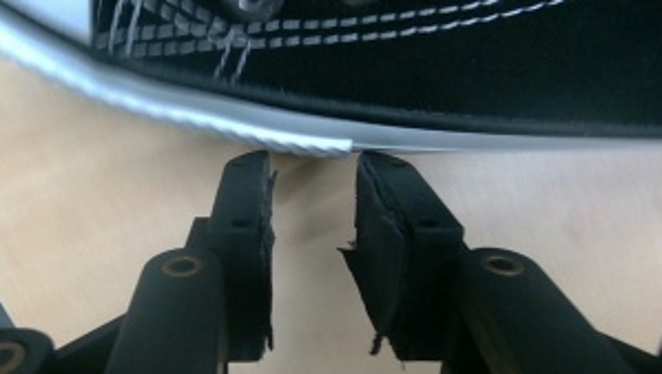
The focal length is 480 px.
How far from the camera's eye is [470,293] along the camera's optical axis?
0.237 feet

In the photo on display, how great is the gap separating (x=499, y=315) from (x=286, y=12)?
8.3 cm

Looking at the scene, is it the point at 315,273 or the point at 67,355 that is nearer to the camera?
the point at 67,355

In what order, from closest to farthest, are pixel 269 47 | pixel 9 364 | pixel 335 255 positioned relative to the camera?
pixel 9 364 < pixel 269 47 < pixel 335 255

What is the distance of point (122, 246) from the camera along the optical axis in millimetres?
128

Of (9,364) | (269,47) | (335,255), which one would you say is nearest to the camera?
(9,364)

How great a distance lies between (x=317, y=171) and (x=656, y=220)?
9.2 centimetres

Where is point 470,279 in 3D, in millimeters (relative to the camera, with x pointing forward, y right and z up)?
(74, 21, -14)

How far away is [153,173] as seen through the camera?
0.12 meters

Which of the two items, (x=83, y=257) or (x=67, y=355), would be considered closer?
(x=67, y=355)

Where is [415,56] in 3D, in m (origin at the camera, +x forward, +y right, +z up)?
(0.119, 0.020, 0.031)

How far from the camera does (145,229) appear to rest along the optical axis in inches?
5.00

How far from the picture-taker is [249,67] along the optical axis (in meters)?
0.10

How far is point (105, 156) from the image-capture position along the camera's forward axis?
122mm

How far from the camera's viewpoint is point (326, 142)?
10.8cm

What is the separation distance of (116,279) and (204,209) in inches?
1.33

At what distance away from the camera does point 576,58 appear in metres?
0.11

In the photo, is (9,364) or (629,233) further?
(629,233)

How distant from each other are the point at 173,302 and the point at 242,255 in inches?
0.60

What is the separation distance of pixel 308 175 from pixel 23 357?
8.0cm

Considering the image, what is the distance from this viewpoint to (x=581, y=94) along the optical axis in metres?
0.12

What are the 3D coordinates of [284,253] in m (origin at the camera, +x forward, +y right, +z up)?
(0.131, -0.013, -0.018)

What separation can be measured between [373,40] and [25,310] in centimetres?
12.2
